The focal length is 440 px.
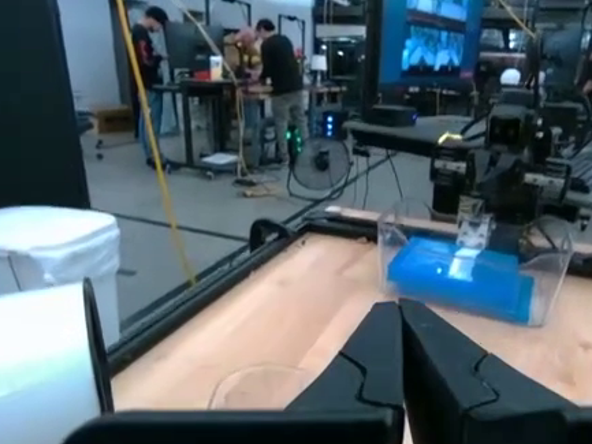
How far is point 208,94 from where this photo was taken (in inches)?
188.83

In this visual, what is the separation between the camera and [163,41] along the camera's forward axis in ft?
15.809

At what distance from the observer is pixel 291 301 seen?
650 millimetres

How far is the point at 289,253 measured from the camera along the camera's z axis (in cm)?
82.2

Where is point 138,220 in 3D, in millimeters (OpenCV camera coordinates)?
(-1204, -8, 3609)

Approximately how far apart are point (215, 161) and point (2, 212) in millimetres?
3125

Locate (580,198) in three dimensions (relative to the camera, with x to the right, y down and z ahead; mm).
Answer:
(639, -53, 921)

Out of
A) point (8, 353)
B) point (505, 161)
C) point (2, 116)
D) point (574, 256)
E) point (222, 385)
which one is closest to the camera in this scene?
point (8, 353)

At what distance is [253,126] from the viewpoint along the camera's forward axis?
4.896 meters

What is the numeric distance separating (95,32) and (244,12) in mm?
1842

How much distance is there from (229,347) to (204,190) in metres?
4.008

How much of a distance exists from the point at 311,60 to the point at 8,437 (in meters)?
5.083

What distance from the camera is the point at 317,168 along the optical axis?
386.8 centimetres

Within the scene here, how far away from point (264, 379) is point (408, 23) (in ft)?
3.952

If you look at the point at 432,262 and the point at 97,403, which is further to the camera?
the point at 432,262

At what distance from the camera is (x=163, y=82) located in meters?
4.921

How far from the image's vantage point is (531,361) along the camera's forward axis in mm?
490

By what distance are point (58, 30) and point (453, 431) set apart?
10.092 feet

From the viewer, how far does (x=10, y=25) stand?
2393mm

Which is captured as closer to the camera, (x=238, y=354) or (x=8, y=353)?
(x=8, y=353)

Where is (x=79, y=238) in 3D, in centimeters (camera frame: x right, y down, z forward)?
(-78.4, 6.2, 172.8)

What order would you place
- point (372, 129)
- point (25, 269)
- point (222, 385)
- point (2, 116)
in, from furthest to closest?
point (2, 116)
point (25, 269)
point (372, 129)
point (222, 385)
